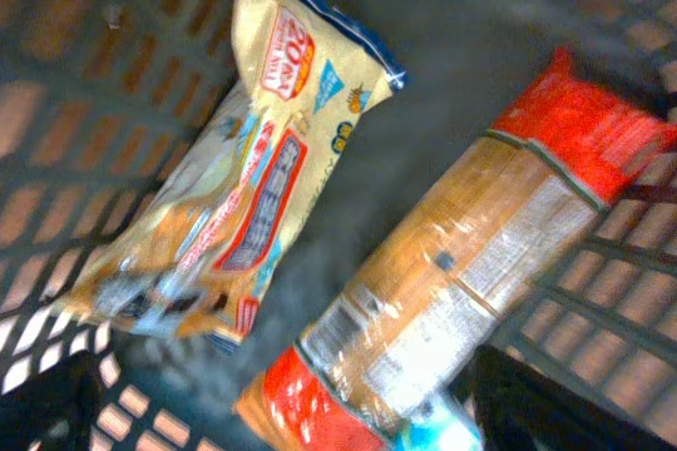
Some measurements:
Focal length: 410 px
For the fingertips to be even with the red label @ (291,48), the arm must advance 14.6 cm.
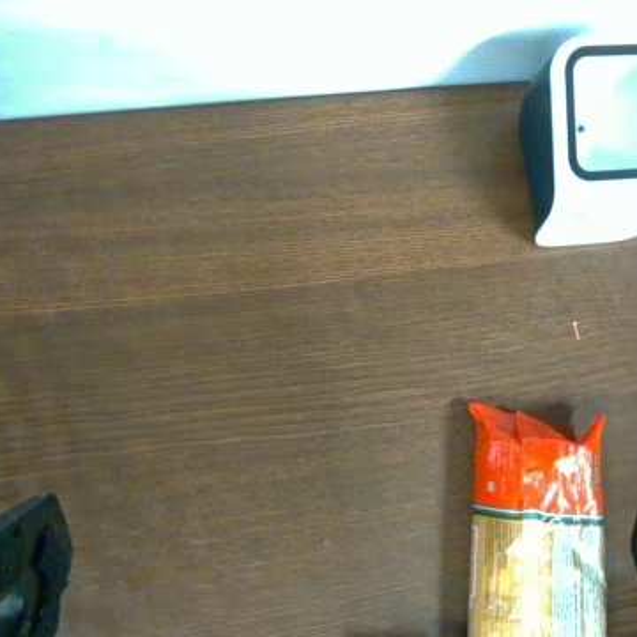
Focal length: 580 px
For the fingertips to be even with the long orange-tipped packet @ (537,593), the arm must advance 16.7 cm.
